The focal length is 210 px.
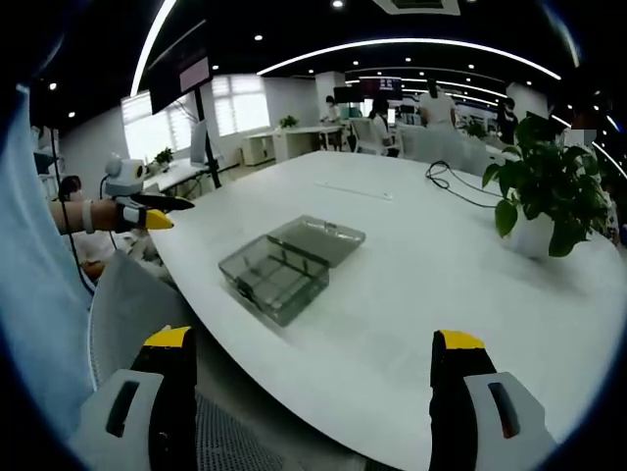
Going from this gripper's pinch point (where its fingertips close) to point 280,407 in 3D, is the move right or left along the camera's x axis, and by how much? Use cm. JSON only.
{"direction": "left", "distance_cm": 4.4}

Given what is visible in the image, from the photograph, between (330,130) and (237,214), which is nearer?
(237,214)

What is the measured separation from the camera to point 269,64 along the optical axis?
3893 mm

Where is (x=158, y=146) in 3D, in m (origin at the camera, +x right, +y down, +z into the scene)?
(-3.428, -2.058, 3.254)

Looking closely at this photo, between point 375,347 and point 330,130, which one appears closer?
point 375,347

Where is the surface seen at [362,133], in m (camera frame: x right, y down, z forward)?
(0.552, -1.207, 2.091)

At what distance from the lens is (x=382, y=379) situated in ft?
0.638

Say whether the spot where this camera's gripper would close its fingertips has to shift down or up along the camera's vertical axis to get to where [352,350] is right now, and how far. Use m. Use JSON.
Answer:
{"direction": "down", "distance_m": 0.078}

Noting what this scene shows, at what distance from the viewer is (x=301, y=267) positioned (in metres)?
0.366

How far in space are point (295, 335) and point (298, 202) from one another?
0.445 meters

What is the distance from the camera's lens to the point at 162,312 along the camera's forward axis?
263mm

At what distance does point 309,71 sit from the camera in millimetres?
4586

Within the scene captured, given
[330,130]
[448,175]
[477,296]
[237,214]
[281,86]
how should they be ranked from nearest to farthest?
[477,296] < [237,214] < [448,175] < [330,130] < [281,86]

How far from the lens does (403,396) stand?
0.169 meters

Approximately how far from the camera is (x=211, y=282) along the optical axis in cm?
36.5

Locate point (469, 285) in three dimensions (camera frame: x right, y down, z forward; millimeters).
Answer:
(274, 79, 285)

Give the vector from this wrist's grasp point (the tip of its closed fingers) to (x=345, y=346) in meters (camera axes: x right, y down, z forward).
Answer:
(0.036, 0.075, 0.115)

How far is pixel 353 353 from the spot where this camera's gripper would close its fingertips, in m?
0.139

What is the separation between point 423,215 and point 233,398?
563 mm

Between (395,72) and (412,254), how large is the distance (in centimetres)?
626.9

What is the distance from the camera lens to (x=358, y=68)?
13.886 ft

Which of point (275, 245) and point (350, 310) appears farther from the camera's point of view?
point (275, 245)

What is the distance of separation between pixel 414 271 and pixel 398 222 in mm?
176

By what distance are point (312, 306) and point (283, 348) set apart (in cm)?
8.1

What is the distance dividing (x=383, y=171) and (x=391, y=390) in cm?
85.4

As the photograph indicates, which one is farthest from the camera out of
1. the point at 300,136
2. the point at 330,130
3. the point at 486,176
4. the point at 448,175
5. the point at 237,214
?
the point at 300,136

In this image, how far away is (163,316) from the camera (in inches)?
10.21
